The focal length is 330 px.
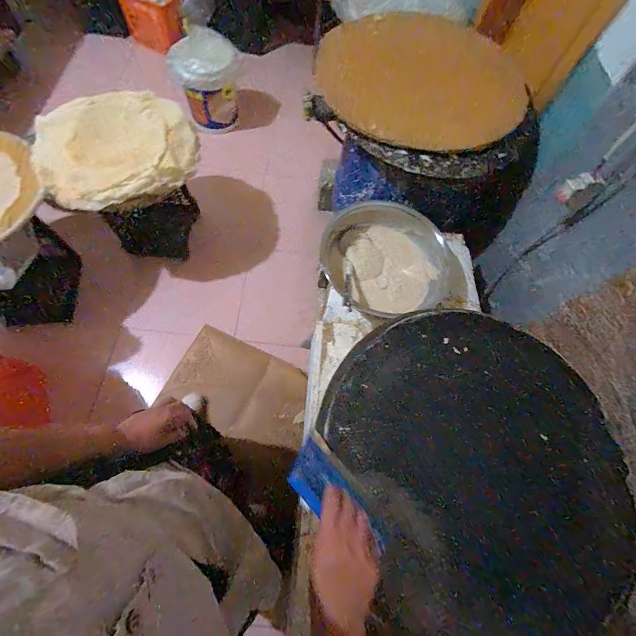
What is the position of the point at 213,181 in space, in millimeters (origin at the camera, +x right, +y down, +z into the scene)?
(-486, -636, 1518)

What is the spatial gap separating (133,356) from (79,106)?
871mm

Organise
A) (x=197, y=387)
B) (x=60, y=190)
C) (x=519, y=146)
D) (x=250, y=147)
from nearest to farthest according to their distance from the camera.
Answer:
(x=519, y=146) < (x=60, y=190) < (x=197, y=387) < (x=250, y=147)

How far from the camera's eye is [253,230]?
1586mm

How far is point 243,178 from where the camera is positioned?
155.4 cm

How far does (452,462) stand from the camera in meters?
0.489

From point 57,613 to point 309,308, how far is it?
3.988 feet

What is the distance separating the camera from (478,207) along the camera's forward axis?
1.017 metres

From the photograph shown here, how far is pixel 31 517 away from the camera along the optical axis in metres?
0.210

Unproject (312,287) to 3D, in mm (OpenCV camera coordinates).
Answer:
(-26, -130, 1395)

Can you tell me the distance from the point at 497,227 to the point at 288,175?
95.7 centimetres

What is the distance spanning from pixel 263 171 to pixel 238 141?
0.160m

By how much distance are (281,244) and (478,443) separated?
119.1 cm

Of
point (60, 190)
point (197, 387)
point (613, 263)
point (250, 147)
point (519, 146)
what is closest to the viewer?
point (613, 263)

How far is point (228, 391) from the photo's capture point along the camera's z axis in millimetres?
1299

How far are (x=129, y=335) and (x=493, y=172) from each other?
141.8 cm

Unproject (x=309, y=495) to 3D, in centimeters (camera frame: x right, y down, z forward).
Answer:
(-1.1, 23.5, 43.1)

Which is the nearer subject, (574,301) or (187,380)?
(574,301)

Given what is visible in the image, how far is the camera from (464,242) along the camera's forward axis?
3.460ft

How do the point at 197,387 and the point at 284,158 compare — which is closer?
the point at 197,387

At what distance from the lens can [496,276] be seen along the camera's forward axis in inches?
40.95

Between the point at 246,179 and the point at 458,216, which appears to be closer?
the point at 458,216

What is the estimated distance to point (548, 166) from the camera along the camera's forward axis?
910mm
